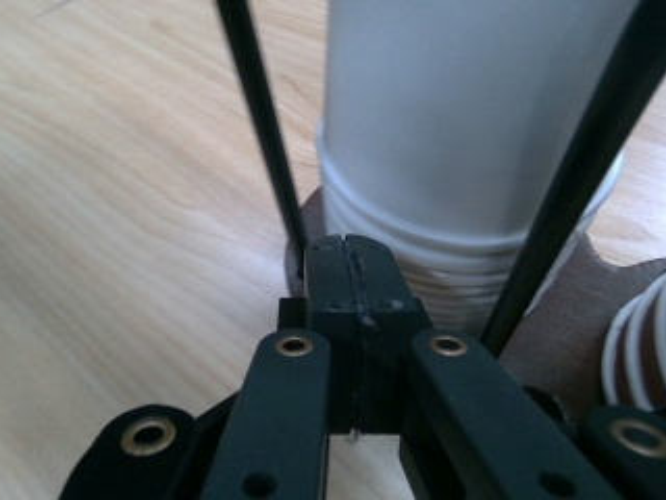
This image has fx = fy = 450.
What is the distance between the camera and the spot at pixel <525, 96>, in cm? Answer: 7.5 centimeters
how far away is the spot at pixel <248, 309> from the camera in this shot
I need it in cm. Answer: 16.9 centimeters
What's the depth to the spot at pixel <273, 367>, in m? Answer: 0.062 meters
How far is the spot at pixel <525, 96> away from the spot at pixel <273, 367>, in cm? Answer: 5.8 centimeters
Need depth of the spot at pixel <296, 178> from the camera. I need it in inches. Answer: 8.1 inches
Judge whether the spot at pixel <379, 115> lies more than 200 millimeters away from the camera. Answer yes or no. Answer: No
